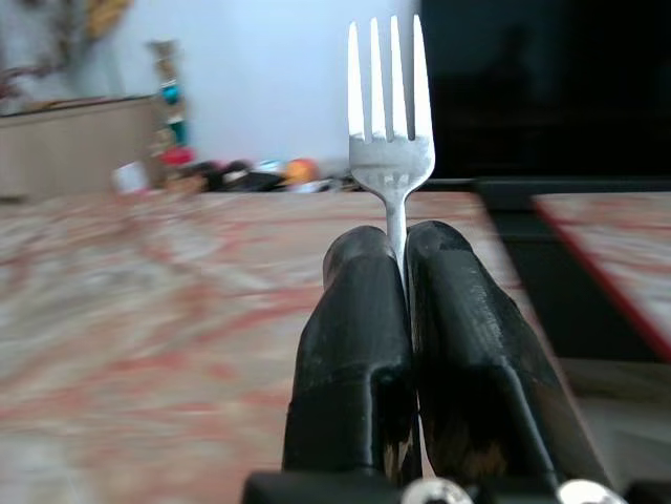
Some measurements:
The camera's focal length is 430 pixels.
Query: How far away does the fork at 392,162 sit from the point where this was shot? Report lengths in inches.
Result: About 4.5in.
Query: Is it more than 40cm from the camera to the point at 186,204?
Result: yep
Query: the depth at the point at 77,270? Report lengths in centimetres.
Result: 55.8cm, roughly.
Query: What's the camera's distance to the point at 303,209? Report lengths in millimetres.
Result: The depth is 791mm.
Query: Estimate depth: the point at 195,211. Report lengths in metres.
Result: Its depth is about 0.812m.
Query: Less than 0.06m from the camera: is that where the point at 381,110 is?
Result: nope
